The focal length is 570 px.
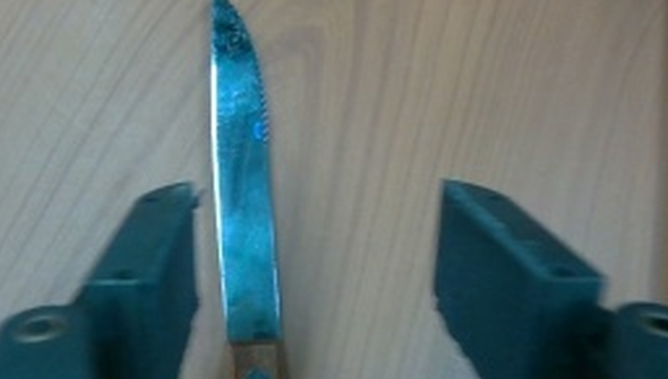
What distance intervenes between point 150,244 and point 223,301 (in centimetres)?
5.6

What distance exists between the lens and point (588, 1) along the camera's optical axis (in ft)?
0.690

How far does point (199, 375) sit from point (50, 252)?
53 millimetres

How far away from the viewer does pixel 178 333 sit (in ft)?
0.277

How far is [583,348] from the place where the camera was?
76 mm

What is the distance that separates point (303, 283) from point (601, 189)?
96 mm

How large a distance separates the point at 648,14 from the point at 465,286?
167 millimetres

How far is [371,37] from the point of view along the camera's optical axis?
0.189 meters

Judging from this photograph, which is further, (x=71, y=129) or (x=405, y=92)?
(x=405, y=92)

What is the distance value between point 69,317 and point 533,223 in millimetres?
67

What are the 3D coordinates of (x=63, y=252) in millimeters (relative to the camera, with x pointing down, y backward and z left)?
(17, -145, 72)

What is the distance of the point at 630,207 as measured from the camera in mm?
179

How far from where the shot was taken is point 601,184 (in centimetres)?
18.1

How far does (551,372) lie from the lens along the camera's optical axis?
0.253 ft

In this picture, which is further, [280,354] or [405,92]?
[405,92]

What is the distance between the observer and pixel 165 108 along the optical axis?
0.166 meters

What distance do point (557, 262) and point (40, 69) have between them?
0.508ft

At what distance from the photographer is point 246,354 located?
0.135m

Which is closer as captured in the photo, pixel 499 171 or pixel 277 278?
pixel 277 278

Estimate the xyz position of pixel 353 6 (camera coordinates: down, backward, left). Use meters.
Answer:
(-0.062, -0.193, -0.006)

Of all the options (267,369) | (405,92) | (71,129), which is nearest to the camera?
(267,369)

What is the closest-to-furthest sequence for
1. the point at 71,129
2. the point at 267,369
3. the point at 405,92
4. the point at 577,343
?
the point at 577,343
the point at 267,369
the point at 71,129
the point at 405,92

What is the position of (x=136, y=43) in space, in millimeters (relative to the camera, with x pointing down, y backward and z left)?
(-46, -174, 63)
